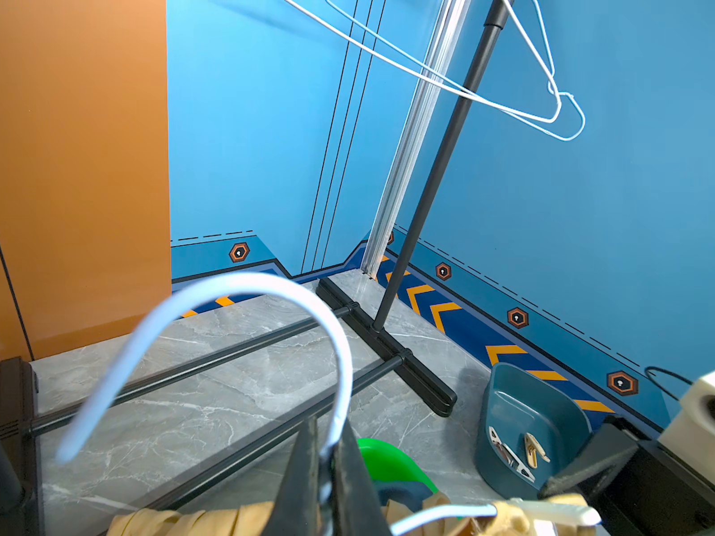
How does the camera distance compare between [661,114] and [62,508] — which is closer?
[62,508]

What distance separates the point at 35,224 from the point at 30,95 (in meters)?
0.149

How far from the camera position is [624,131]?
569 mm

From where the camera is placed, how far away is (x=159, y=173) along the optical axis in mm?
429

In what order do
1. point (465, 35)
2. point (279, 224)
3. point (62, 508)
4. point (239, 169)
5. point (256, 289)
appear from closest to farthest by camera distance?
point (256, 289) < point (62, 508) < point (239, 169) < point (279, 224) < point (465, 35)

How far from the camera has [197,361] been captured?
45.7 centimetres

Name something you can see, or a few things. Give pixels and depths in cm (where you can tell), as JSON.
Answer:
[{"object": "hook", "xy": [261, 284]}, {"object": "teal bin", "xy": [530, 404], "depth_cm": 64.7}]

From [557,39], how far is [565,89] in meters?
0.089

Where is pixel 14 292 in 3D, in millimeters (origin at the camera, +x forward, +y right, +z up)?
(363, -468, -32)

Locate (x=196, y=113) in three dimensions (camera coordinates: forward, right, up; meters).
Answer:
(0.429, -0.246, 0.220)

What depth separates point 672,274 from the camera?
0.566 meters

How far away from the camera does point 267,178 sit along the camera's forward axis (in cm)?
57.8

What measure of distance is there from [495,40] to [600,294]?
0.484 metres

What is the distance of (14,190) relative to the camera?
1.046 feet

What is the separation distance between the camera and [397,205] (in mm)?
888

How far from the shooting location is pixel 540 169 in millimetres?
658

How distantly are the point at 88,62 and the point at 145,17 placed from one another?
0.086m

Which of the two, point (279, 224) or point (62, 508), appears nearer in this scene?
point (62, 508)
